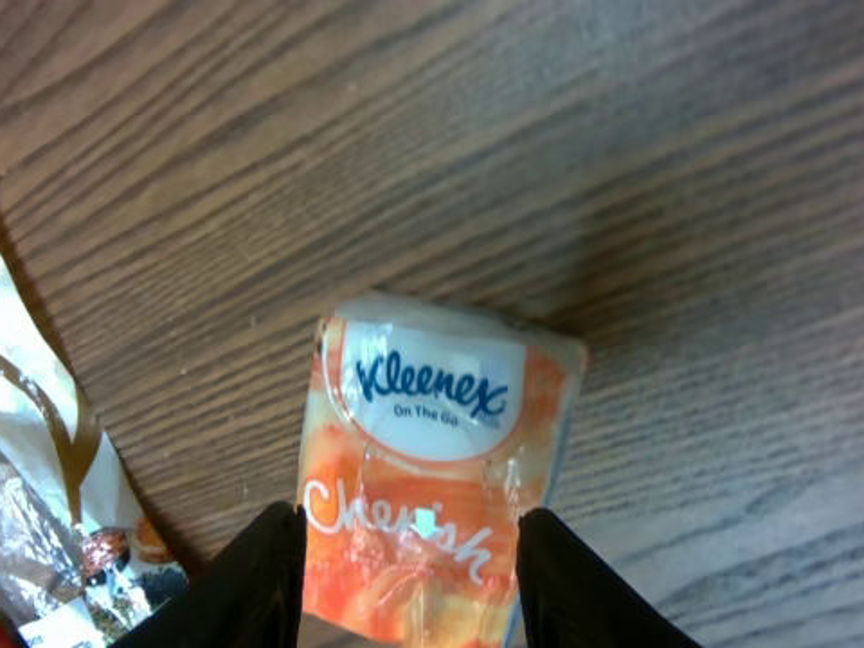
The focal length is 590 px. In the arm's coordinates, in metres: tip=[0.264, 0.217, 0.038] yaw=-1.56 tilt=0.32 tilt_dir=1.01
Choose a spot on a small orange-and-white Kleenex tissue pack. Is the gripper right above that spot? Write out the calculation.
Small orange-and-white Kleenex tissue pack: at (443, 386)
Where the gripper would land: (441, 480)
Offset right in the picture ~ 0.000 m
Offset up in the picture ~ 0.018 m
Picture right, in the arm's axes = (cos(yaw), sin(yaw)) = (cos(-1.56), sin(-1.56)) = (0.011, -1.000)
Picture up, in the arm's axes = (-sin(yaw), cos(yaw)) = (1.000, 0.011)
Move = offset right * picture right + offset up * picture up = 0.000 * (0.011, -1.000) + 0.018 * (1.000, 0.011) = (0.018, 0.000) m
New position = tip + move = (0.264, 0.217) + (0.018, 0.000) = (0.282, 0.217) m
Distance to move = sqrt(0.018**2 + 0.000**2) = 0.018 m
Lined up (within 0.02 m)? 0.018 < 0.02, so yes
